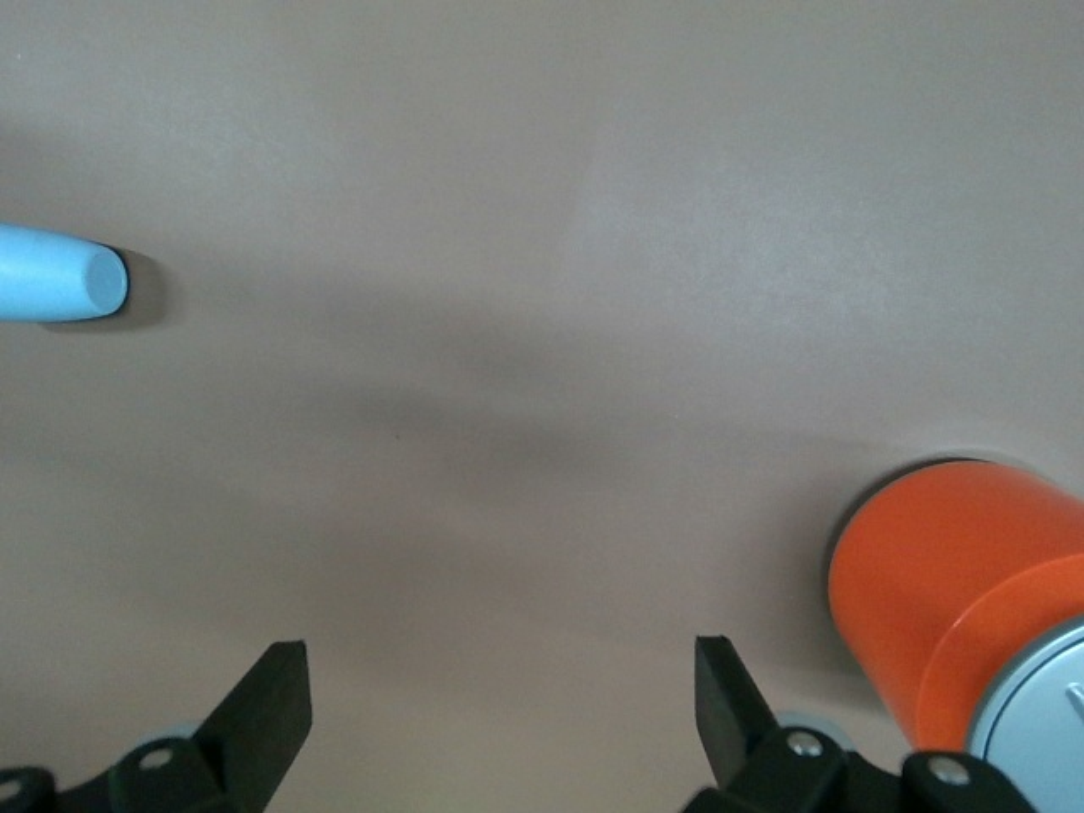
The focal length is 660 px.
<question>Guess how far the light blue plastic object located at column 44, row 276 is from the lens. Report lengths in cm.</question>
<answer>48.2 cm</answer>
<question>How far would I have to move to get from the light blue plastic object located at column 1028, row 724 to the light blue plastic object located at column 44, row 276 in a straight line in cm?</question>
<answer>66.3 cm</answer>
